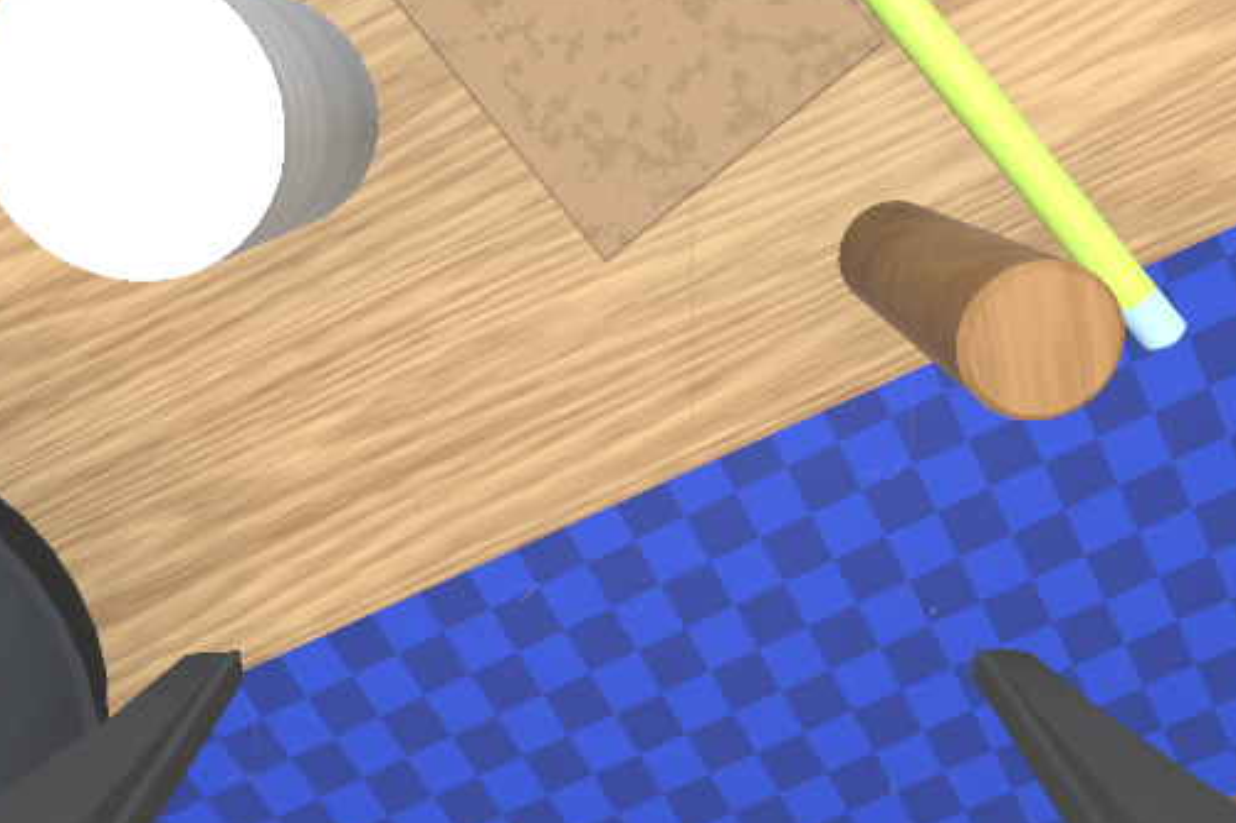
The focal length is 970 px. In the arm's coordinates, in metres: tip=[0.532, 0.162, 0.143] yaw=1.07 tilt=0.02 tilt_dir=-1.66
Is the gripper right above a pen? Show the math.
Pen: pixel (994, 124)
Spot straight below the gripper: (613, 383)
Gap right in the picture ~ 0.080 m
Gap up in the picture ~ 0.061 m
Picture right, in the arm's axes = (cos(yaw), sin(yaw)) = (cos(1.07), sin(1.07)) = (0.480, 0.877)
Picture up, in the arm's axes = (-sin(yaw), cos(yaw)) = (-0.877, 0.480)
Move = gap right * picture right + gap up * picture up = 0.080 * (0.480, 0.877) + 0.061 * (-0.877, 0.480) = (-0.015, 0.099) m
Target = tip + move = (0.532, 0.162) + (-0.015, 0.099) = (0.517, 0.261) m
Length of the move = sqrt((-0.015)**2 + 0.099**2) = 0.100 m
Lined up (within 0.02 m)? 0.100 >= 0.02, so no
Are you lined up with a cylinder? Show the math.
Cylinder: pixel (987, 307)
Spot straight below the gripper: (613, 383)
Gap right in the picture ~ 0.055 m
Gap up in the picture ~ 0.037 m
Picture right, in the arm's axes = (cos(yaw), sin(yaw)) = (cos(1.07), sin(1.07)) = (0.480, 0.877)
Picture up, in the arm's axes = (-sin(yaw), cos(yaw)) = (-0.877, 0.480)
Move = gap right * picture right + gap up * picture up = 0.055 * (0.480, 0.877) + 0.037 * (-0.877, 0.480) = (-0.006, 0.066) m
Target = tip + move = (0.532, 0.162) + (-0.006, 0.066) = (0.526, 0.228) m
Length of the move = sqrt((-0.006)**2 + 0.066**2) = 0.066 m
Lined up (within 0.02 m)? 0.066 >= 0.02, so no
